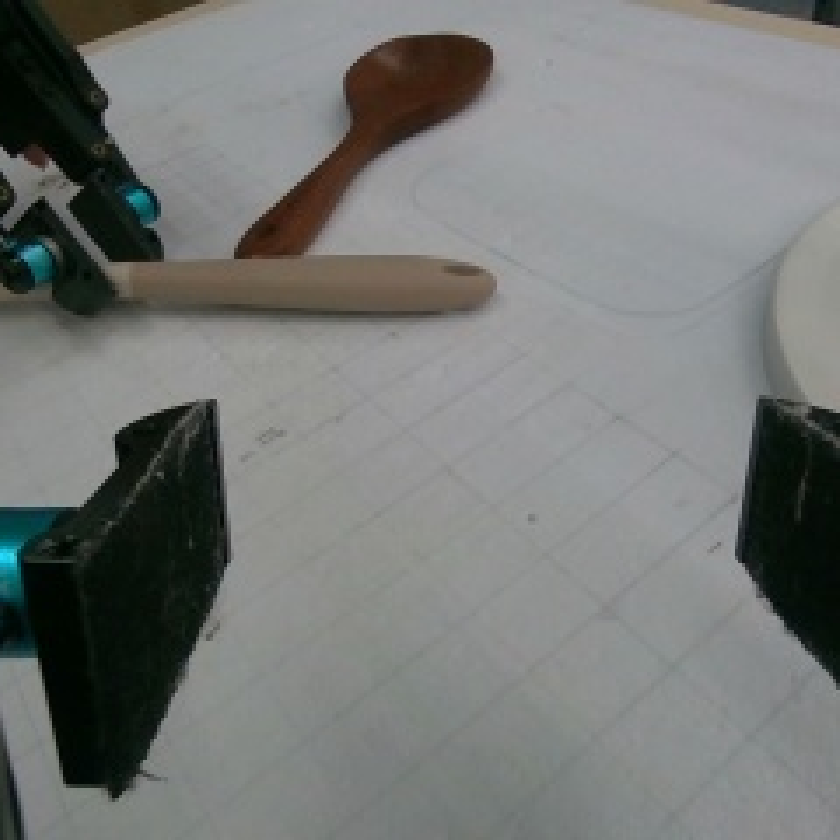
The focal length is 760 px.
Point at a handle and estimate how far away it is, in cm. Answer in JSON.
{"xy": [327, 285], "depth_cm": 26.0}
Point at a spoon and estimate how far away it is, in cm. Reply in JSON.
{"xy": [418, 78], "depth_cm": 38.5}
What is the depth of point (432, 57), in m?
0.396
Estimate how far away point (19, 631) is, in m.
0.073
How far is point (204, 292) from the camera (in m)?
0.271
